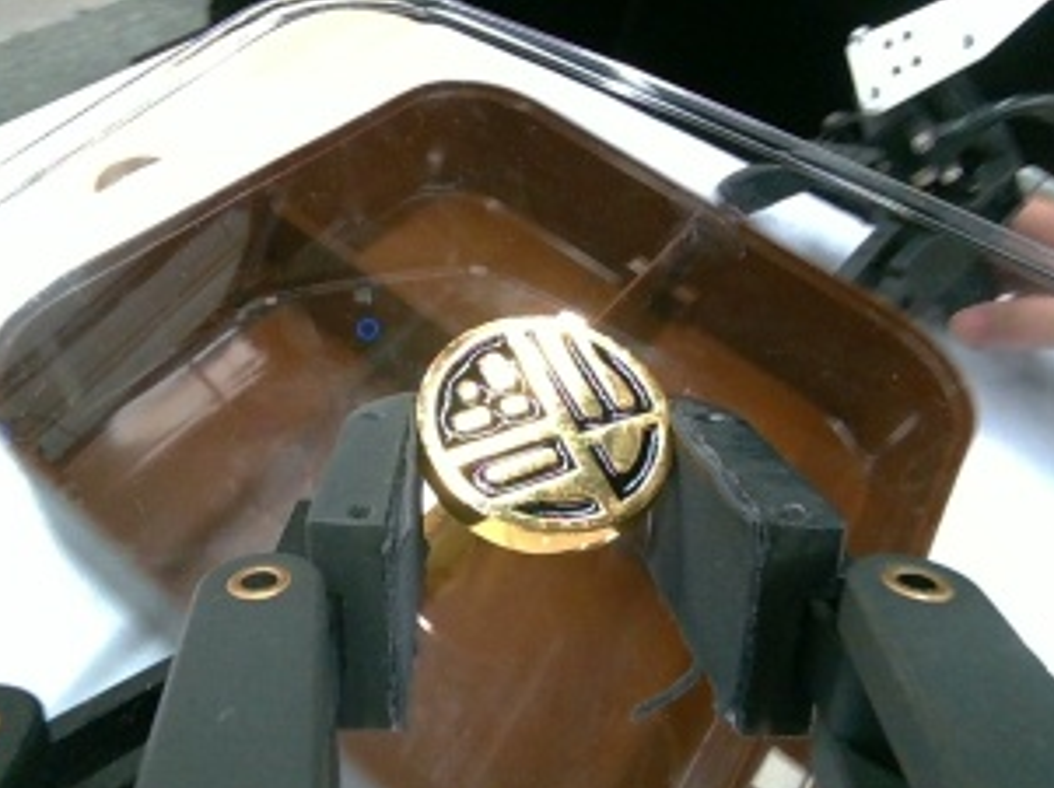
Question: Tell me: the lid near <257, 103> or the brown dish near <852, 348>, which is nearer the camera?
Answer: The brown dish.

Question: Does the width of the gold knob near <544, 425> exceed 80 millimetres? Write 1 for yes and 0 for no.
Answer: 0

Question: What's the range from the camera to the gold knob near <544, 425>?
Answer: Around 97 millimetres.

